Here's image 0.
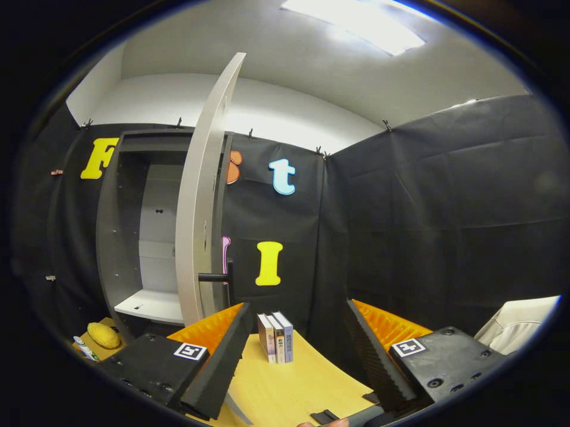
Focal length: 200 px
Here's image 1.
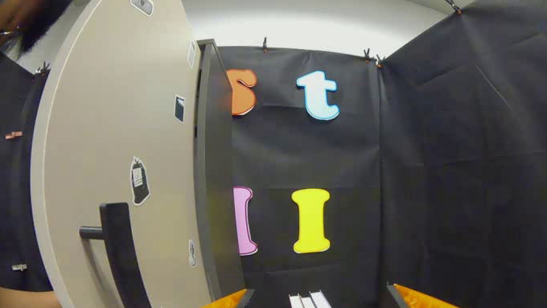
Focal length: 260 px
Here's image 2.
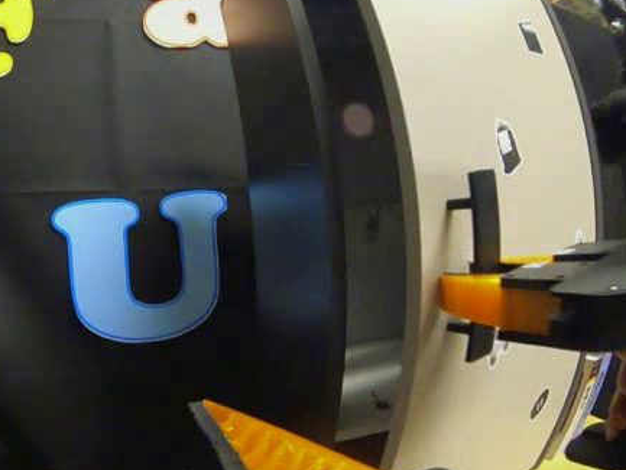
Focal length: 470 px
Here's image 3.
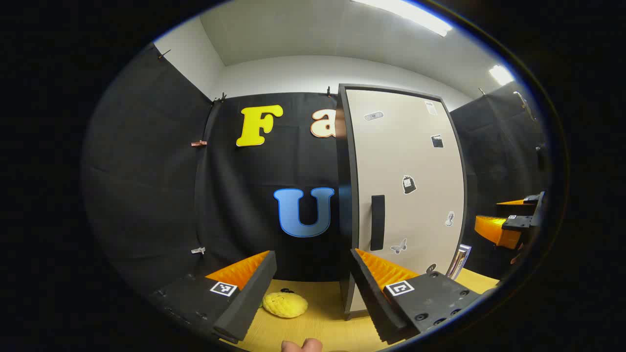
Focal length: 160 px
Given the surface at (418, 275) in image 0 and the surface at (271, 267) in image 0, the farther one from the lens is the surface at (271, 267) in image 0.
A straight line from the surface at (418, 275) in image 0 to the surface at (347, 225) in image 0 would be 554 mm long.
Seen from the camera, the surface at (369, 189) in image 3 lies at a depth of 345 mm.
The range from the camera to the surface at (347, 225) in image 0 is 1089 mm.
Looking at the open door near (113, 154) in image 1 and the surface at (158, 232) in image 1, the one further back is the surface at (158, 232) in image 1.
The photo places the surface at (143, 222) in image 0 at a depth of 580 mm.
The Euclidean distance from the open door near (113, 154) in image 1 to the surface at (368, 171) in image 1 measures 1098 mm.
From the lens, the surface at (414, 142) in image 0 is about 715 mm away.
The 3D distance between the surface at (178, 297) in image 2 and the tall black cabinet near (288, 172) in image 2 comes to 411 mm.
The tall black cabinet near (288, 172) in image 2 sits 512 mm from the camera.
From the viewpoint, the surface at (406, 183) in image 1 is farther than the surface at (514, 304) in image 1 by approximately 627 mm.
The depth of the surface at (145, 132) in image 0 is 397 mm.
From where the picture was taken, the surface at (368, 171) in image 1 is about 1127 mm away.
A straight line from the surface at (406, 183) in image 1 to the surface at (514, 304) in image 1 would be 699 mm long.
